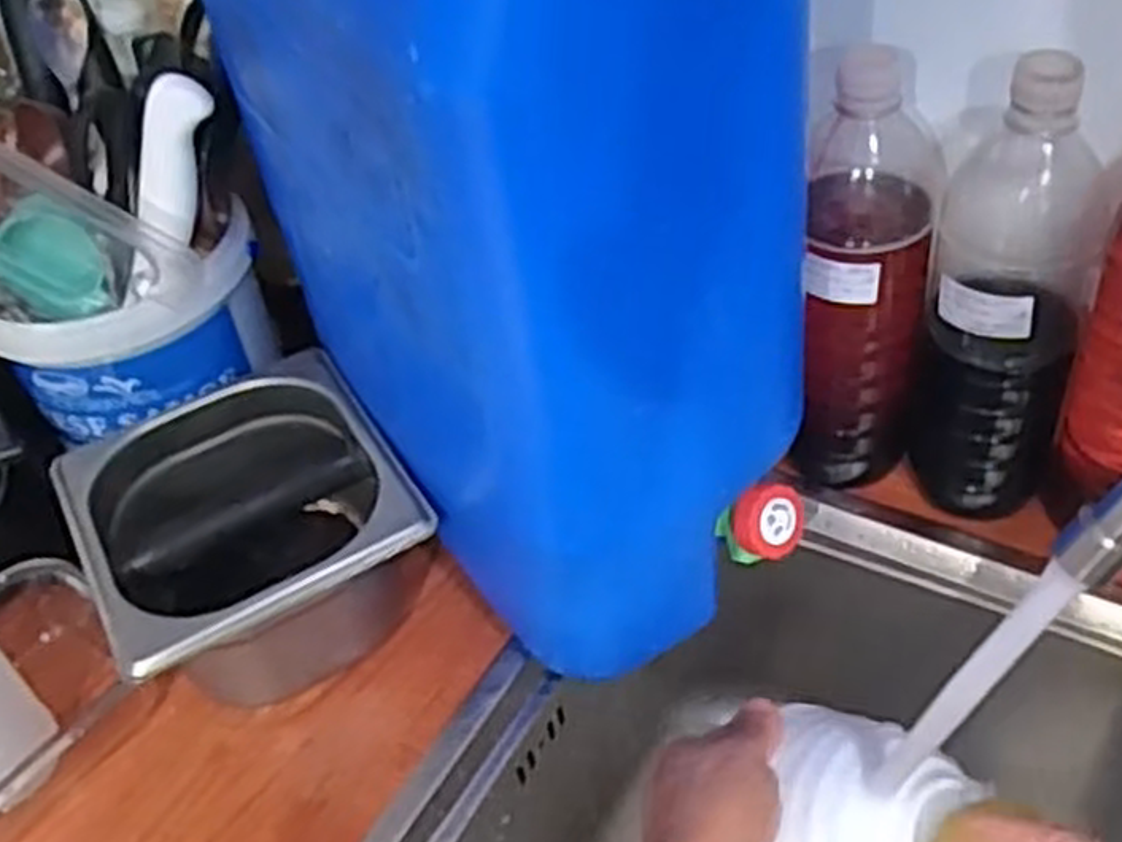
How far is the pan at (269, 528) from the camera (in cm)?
63.9
